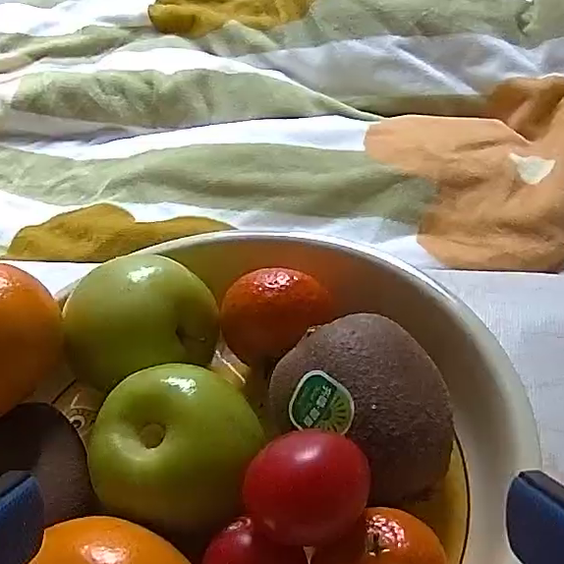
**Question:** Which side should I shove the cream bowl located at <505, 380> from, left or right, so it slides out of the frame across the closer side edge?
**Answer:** left

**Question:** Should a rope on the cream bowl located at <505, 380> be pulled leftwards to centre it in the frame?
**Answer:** yes

